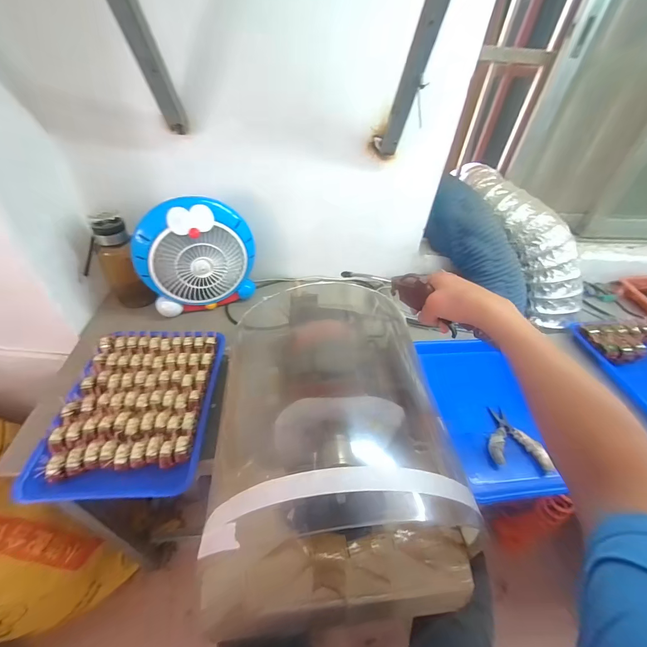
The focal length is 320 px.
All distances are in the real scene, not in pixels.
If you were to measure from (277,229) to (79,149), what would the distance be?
1.416ft

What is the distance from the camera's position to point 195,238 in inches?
25.51

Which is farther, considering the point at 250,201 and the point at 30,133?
the point at 250,201

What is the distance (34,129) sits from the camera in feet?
1.884

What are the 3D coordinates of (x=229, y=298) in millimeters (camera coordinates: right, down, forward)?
(-238, -62, 801)

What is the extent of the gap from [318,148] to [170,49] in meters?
0.312

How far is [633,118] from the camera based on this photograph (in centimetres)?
79.6

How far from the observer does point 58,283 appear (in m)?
0.679

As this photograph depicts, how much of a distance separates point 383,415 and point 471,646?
1.684ft

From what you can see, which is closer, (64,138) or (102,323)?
(64,138)

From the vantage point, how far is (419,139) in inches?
27.52

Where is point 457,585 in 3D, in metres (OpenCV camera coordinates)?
(0.177, 0.345, 0.419)

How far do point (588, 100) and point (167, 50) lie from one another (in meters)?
1.030

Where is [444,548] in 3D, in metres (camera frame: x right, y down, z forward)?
(0.166, 0.308, 0.435)

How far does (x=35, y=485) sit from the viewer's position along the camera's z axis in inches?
18.34

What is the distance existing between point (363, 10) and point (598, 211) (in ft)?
3.052

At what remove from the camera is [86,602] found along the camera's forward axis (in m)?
0.849

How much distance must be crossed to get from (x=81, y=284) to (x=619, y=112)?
138.8 cm

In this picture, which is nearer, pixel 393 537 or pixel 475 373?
pixel 393 537

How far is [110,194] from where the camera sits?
0.705 metres

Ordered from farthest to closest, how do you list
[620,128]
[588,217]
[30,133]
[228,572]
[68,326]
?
[588,217], [620,128], [68,326], [30,133], [228,572]

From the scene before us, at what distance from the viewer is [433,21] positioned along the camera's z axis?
45.0cm

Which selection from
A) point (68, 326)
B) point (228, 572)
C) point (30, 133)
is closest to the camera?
point (228, 572)
